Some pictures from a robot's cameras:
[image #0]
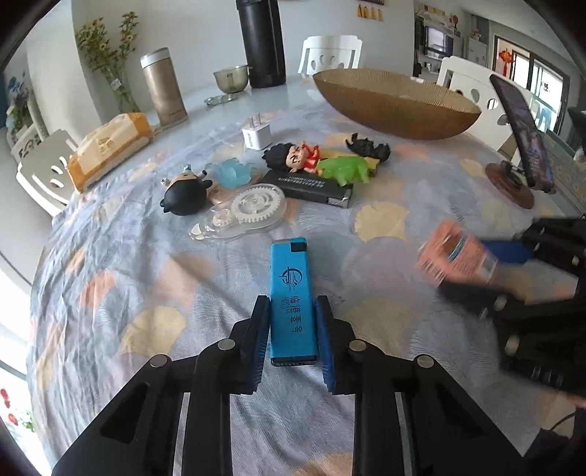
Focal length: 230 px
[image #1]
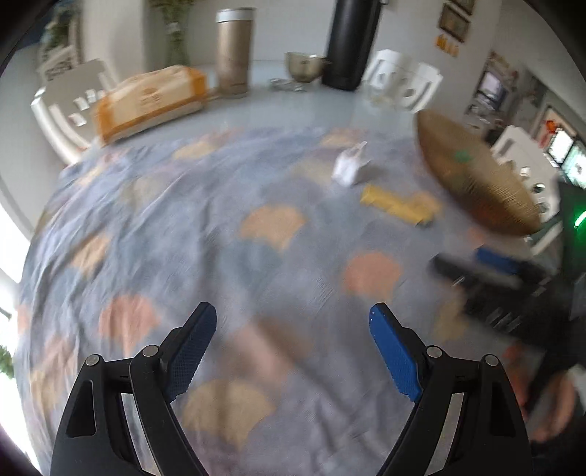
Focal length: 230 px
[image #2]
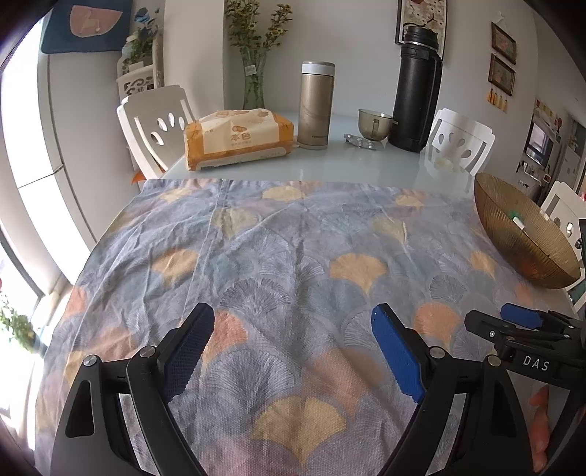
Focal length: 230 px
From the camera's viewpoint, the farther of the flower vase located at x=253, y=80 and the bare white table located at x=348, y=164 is the flower vase.
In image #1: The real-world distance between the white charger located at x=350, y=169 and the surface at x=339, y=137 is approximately 109 millimetres.
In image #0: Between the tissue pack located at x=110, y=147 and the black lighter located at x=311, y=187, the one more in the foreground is the black lighter.
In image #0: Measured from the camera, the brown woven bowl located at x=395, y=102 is 181 millimetres away.
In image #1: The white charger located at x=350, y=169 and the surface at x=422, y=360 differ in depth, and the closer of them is the surface at x=422, y=360.
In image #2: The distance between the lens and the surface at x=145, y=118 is 417 millimetres.
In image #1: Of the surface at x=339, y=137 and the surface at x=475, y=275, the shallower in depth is the surface at x=475, y=275.
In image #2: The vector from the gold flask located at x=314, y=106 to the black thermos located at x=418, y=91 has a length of 306 millimetres.
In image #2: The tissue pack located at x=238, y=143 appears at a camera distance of 347 millimetres.
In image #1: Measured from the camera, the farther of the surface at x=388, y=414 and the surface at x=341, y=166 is the surface at x=341, y=166.
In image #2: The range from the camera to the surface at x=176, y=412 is 100 millimetres.
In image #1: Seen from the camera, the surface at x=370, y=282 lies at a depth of 166 millimetres.
